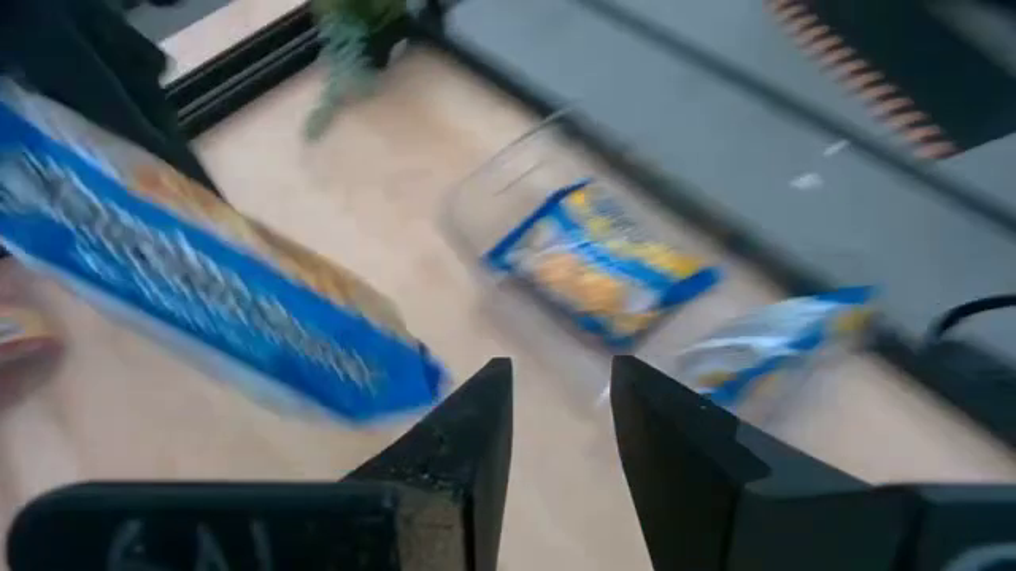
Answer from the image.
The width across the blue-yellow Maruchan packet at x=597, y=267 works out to 133 mm.
